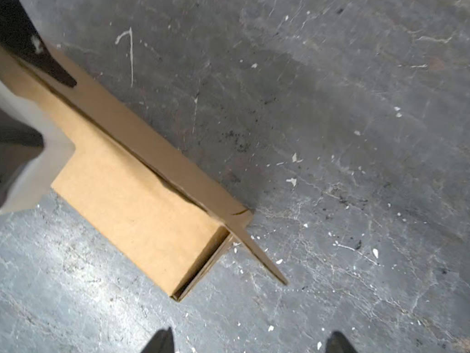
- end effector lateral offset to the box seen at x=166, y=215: 0.042 m to the left
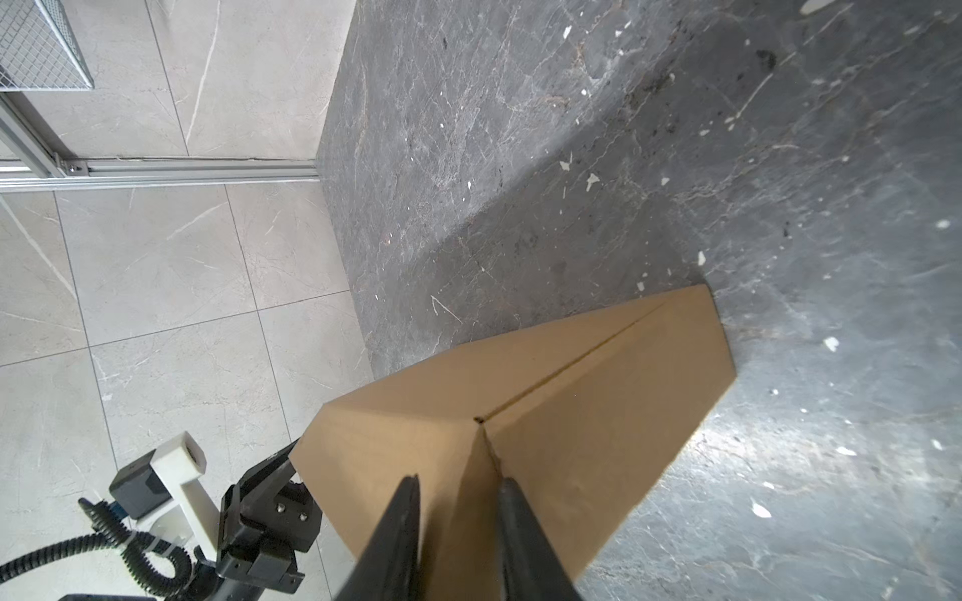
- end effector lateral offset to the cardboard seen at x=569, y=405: 0.038 m to the right
